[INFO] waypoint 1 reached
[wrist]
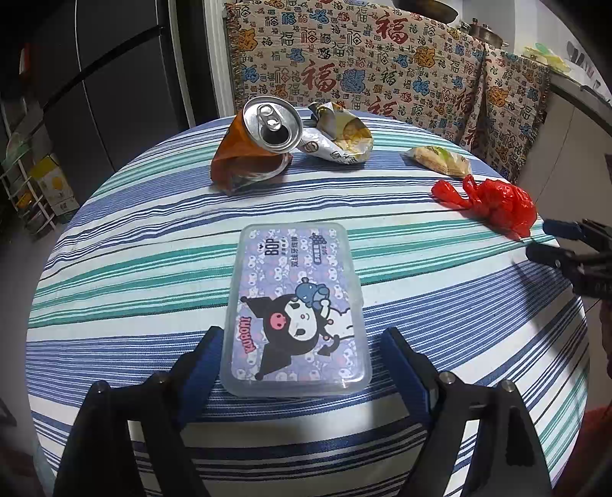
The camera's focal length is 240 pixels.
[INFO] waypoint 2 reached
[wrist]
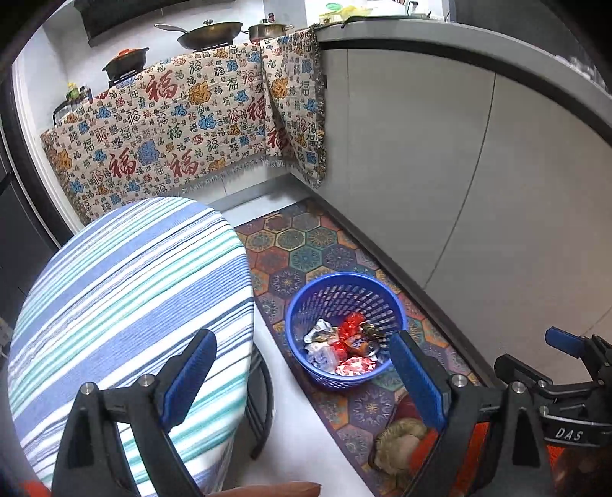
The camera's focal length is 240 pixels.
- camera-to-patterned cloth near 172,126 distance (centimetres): 67.7
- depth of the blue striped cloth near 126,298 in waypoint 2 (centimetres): 26.6
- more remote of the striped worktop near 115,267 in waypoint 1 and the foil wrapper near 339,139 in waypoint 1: foil wrapper
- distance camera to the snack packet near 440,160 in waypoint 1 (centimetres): 22.2
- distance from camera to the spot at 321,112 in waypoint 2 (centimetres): 65.7
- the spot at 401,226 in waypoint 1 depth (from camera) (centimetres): 16.4
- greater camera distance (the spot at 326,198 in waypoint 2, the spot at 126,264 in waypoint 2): spot at 326,198 in waypoint 2
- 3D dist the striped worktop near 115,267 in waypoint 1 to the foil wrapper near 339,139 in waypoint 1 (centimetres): 22.8
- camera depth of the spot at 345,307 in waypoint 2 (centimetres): 60.4
